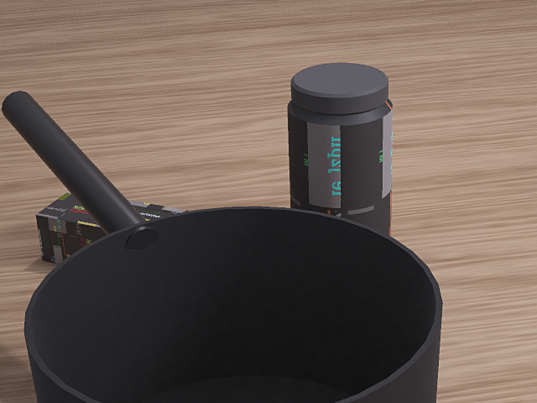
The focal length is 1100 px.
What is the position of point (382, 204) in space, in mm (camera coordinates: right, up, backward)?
(78, -2, -750)

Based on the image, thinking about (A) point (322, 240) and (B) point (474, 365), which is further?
(B) point (474, 365)

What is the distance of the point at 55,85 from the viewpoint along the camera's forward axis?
115.7 centimetres

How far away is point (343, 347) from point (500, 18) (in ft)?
2.548

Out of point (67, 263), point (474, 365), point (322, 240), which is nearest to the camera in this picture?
point (67, 263)

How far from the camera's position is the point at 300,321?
2.105 ft

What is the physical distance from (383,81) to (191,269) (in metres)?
0.193

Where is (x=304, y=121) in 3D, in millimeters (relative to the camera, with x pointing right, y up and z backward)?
(23, 52, -720)

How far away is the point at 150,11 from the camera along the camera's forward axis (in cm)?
139.2

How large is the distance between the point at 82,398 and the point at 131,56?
2.661 ft

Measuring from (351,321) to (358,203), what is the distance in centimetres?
13.4

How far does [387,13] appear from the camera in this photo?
52.88 inches

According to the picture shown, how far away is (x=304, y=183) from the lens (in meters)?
0.741

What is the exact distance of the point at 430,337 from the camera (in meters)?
0.494

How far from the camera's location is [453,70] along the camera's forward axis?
3.779 ft

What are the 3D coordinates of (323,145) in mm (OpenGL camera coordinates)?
(36, 37, -720)

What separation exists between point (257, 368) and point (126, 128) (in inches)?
17.12

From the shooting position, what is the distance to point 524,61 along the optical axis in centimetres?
116.7

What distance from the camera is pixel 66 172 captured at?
652 millimetres

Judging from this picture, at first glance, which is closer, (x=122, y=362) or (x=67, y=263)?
(x=67, y=263)

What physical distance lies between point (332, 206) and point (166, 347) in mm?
162

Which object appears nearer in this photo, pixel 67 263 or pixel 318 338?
pixel 67 263

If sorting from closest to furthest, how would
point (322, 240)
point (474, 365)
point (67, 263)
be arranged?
point (67, 263)
point (322, 240)
point (474, 365)
